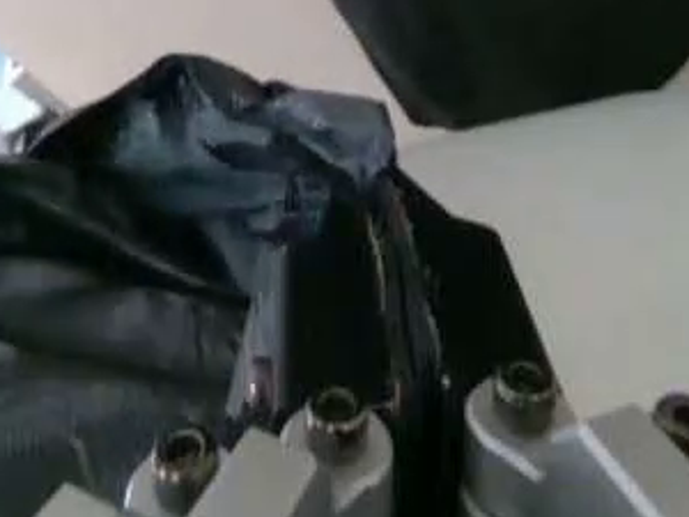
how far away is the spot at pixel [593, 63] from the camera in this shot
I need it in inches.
13.9
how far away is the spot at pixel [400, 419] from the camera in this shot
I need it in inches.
3.9
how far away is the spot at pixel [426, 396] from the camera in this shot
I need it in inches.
4.0
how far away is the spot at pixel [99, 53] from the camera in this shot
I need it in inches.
26.4
